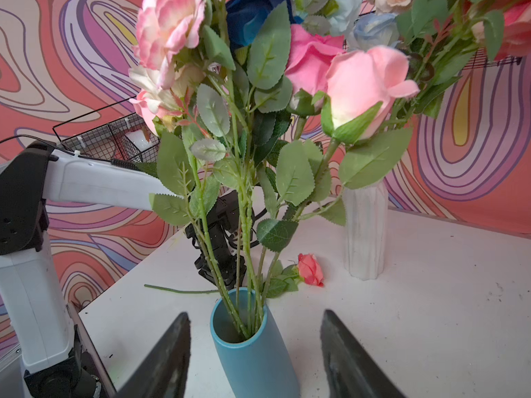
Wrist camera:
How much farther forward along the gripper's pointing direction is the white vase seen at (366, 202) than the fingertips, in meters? 0.309 meters
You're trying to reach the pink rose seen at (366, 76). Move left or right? Right
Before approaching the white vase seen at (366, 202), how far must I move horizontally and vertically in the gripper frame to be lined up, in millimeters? 204 millimeters right and 115 millimeters down
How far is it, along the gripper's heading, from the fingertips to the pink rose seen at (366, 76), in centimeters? 9.3 centimeters
